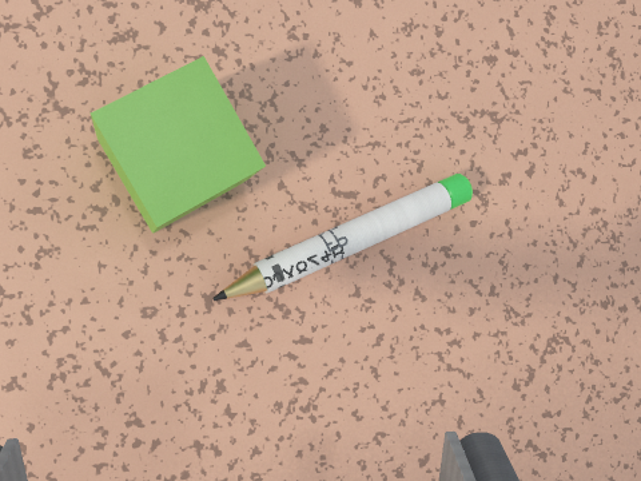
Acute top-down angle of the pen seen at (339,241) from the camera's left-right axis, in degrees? 24 deg
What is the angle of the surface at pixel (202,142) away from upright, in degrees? 90 deg
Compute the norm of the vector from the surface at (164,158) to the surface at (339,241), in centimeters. 6.3 centimetres
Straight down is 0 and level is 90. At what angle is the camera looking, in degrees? 18 deg
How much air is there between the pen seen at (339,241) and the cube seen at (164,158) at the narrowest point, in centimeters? 2.3 centimetres
